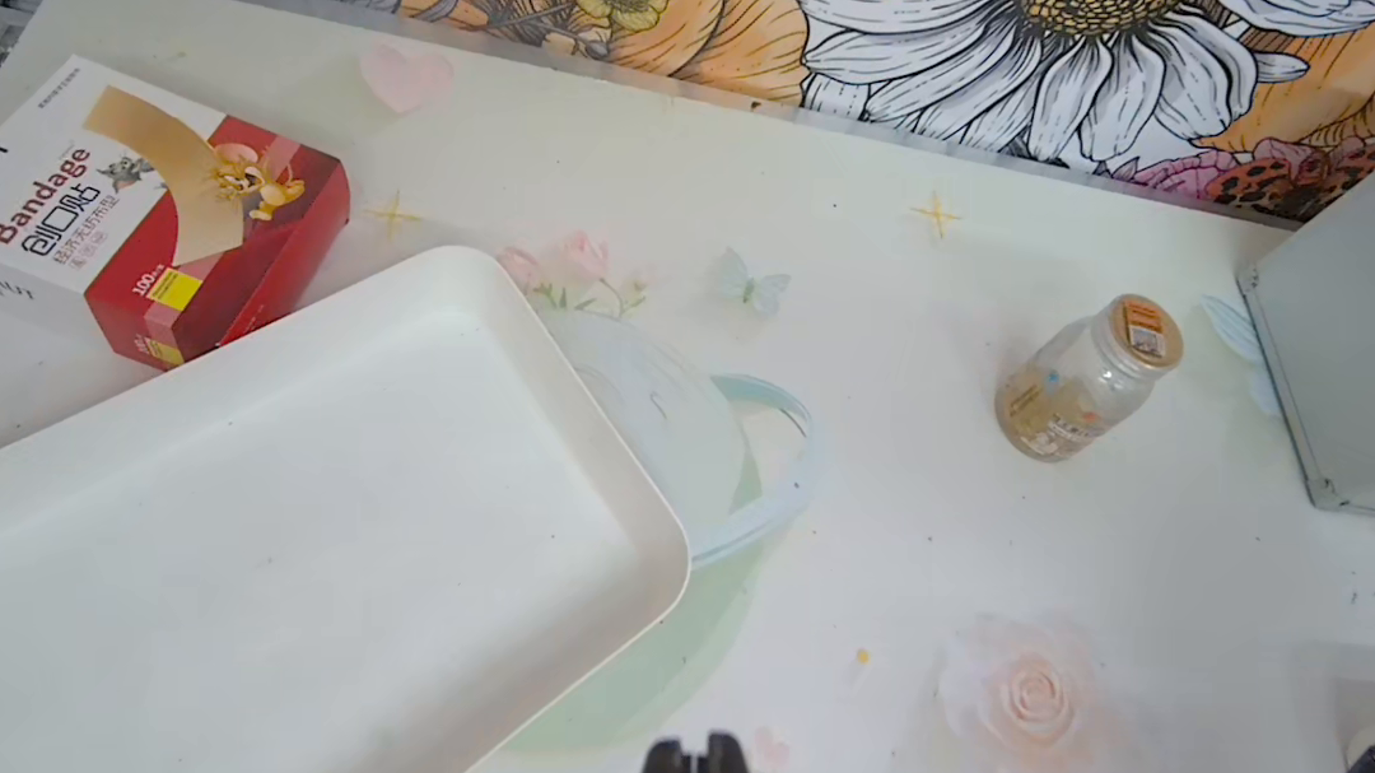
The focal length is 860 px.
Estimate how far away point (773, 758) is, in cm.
36.2
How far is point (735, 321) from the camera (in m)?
0.472
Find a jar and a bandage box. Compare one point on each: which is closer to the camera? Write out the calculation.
Jar: pixel (1080, 386), depth ≈ 43.1 cm
Bandage box: pixel (138, 222), depth ≈ 36.3 cm
Comparison: 36.3 < 43.1
Closer to the camera: bandage box
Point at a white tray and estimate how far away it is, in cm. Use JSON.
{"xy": [147, 662], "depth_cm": 32.0}
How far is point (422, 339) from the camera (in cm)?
41.4
